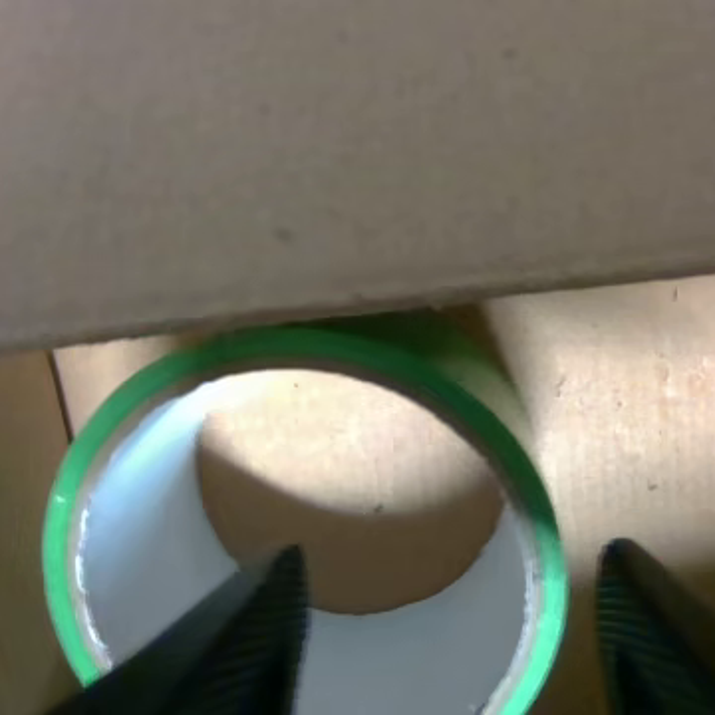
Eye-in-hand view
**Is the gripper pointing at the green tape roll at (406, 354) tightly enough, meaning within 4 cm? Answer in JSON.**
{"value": true}

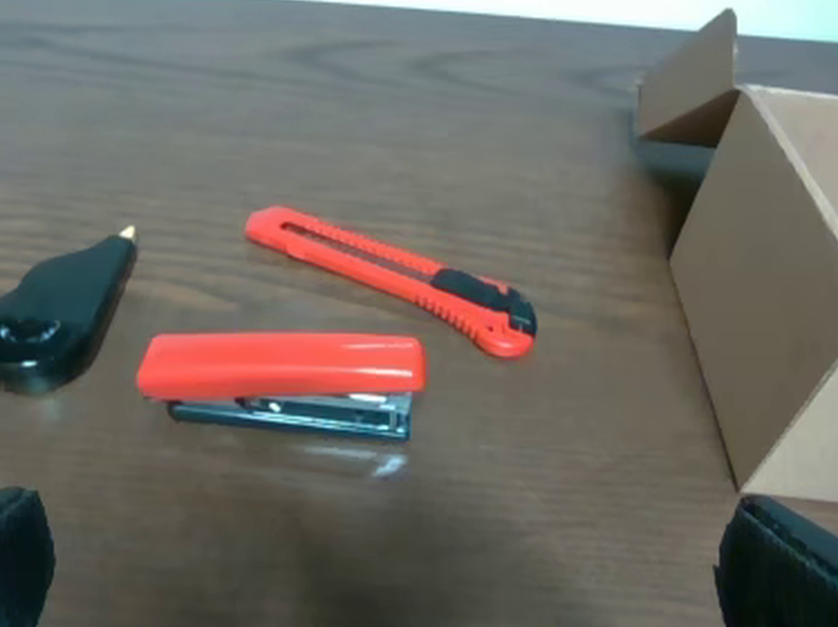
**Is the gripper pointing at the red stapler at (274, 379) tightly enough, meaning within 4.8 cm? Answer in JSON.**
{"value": false}

